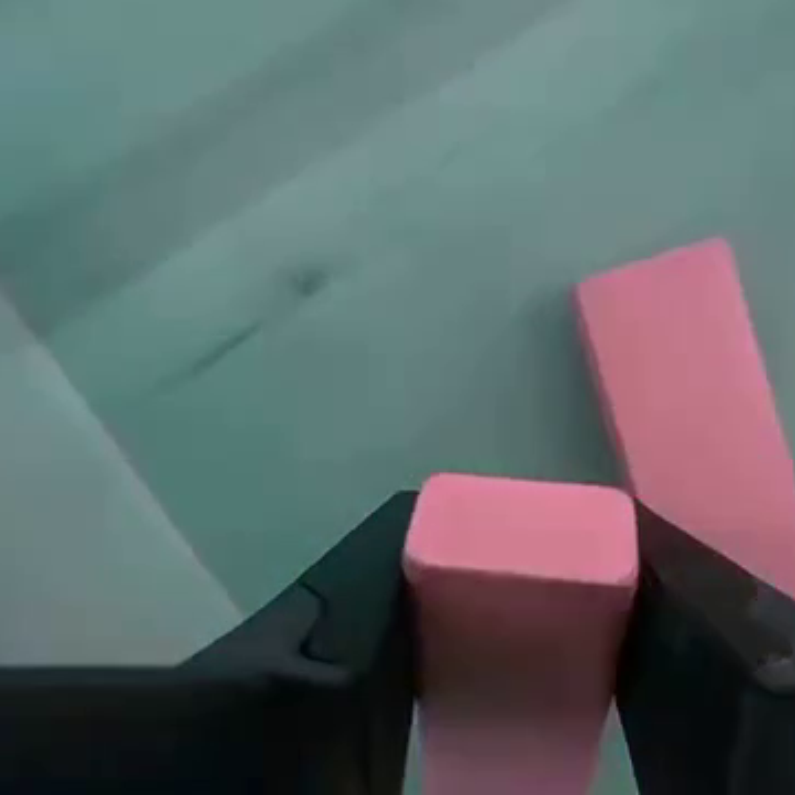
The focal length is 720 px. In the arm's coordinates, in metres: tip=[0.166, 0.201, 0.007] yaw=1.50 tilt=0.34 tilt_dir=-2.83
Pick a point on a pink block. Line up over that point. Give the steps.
Pink block: pixel (522, 579)
Where the gripper would land: (510, 529)
Offset right in the image ≈ 0.003 m
Offset up in the image ≈ 0.001 m
Image right, in the arm's axes = (cos(yaw), sin(yaw)) = (cos(1.50), sin(1.50)) = (0.071, 0.997)
Image up, in the arm's axes = (-sin(yaw), cos(yaw)) = (-0.997, 0.071)
Move = offset right × image right + offset up × image up = 0.003 × (0.071, 0.997) + 0.001 × (-0.997, 0.071) = (-0.001, 0.003) m
Target = tip + move = (0.166, 0.201) + (-0.001, 0.003) = (0.165, 0.204) m
Distance to move = √((-0.001)² + 0.003²) = 0.003 m
Lined up already (within 0.02 m)? 0.003 < 0.02, so yes
